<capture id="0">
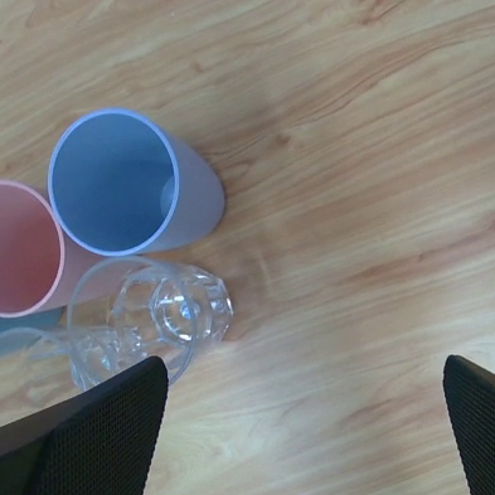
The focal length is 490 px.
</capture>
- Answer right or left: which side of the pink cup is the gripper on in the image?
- right
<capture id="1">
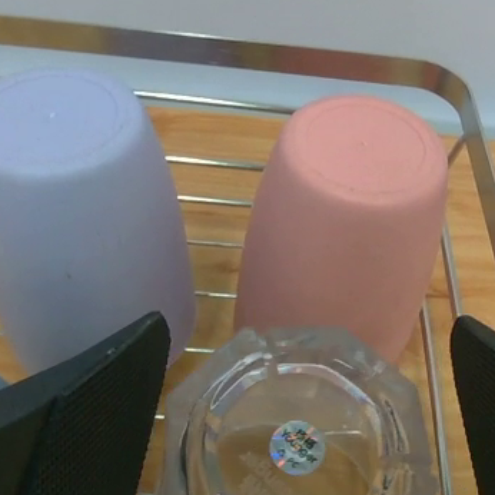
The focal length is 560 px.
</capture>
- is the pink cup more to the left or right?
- right
